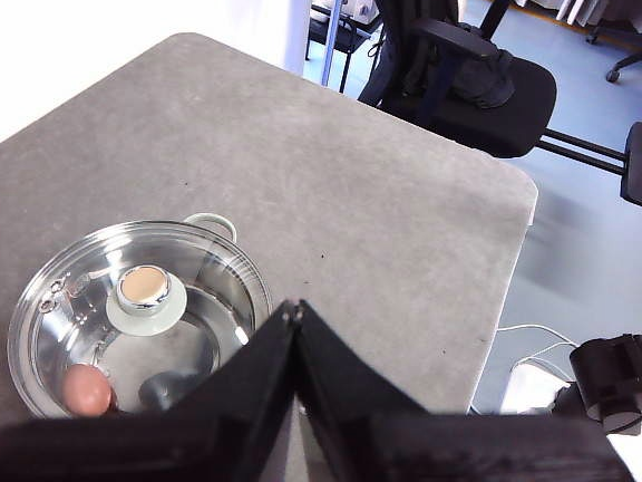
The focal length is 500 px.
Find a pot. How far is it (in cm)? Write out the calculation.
Pixel: (140, 319)
Edge pixels: (9, 331), (269, 301)
Apparent size = √((269 - 9)² + (331 - 301)²) = 262 px
Physical size ≈ 24.2 cm
Depth = focal length × physical size / apparent size = 500 × 24.2 / 262 = 46.2 cm
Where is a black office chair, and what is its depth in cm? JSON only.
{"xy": [532, 96], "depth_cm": 163.6}
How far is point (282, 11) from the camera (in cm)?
147.7
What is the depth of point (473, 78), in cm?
154.1
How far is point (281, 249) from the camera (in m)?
0.726
